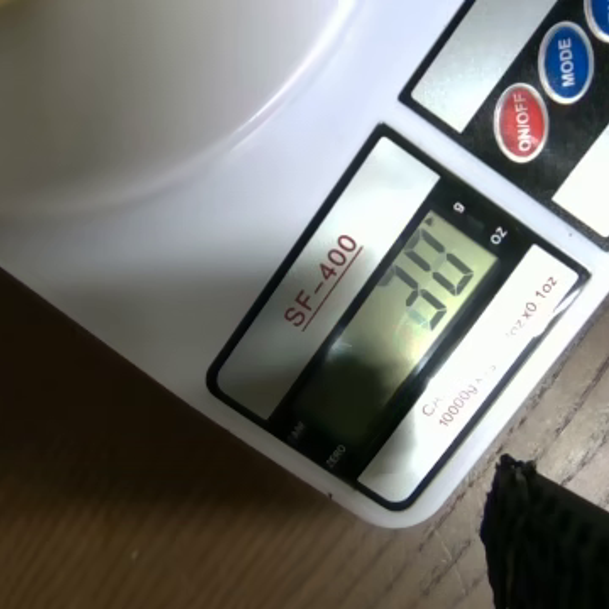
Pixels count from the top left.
What's the left/right, up/down, in/out move that gets the jaws onto the scale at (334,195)? (in inches) -> 0.9 in to the right, 1.7 in up and 1.7 in forward, relative to the hand.
